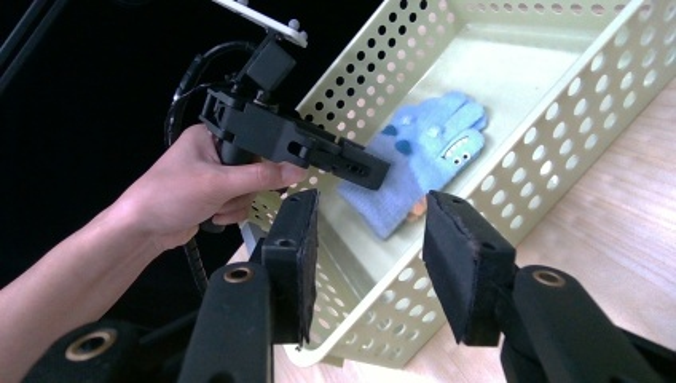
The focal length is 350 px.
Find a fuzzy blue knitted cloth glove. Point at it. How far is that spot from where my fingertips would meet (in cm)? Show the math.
Where the fingertips would meet: pixel (364, 211), depth ~ 11.2 cm
Fuzzy blue knitted cloth glove: pixel (428, 141), depth ~ 27.6 cm
Ahead = object depth - fingertip depth = 27.6 - 11.2 = 16.4 cm
Right of the fingertips ~ 6.3 cm
Down from the fingertips ~ -4.6 cm
Distance = sqrt(ahead**2 + right**2 + down**2) = sqrt(16.4**2 + 6.3**2 + (-4.6)**2) = 18.2 cm
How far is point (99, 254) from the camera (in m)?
0.244
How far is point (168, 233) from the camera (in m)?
0.261
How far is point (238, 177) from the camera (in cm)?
24.6
